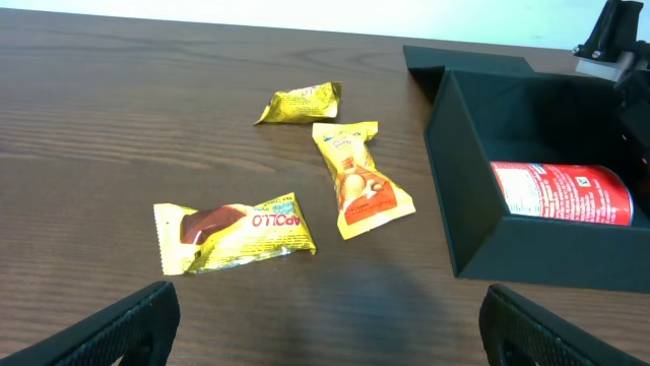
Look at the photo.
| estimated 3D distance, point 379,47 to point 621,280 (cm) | 43 |
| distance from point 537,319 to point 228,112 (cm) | 37 |
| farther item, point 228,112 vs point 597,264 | point 228,112 |
